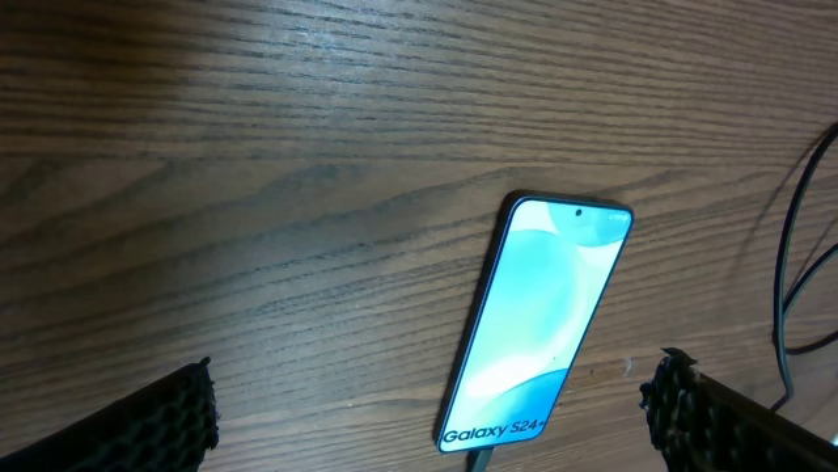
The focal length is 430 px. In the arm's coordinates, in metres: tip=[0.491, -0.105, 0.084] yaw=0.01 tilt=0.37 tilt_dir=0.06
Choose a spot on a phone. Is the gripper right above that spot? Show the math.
Phone: at (559, 236)
Going straight down, the gripper lands at: (338, 232)
Error right in the image ≈ 0.104 m
Error up in the image ≈ -0.015 m
Image right, in the arm's axes = (cos(yaw), sin(yaw)) = (cos(0.01), sin(0.01)) = (1.000, 0.010)
Image up, in the arm's axes = (-sin(yaw), cos(yaw)) = (-0.010, 1.000)
Move = error right × image right + error up × image up = 0.104 × (1.000, 0.010) + (-0.015) × (-0.010, 1.000) = (0.104, -0.014) m
Target = tip + move = (0.491, -0.105) + (0.104, -0.014) = (0.595, -0.119) m
Length of the move = √(0.104² + (-0.014)²) = 0.105 m
Lined up (within 0.02 m)? 0.105 ≥ 0.02, so no
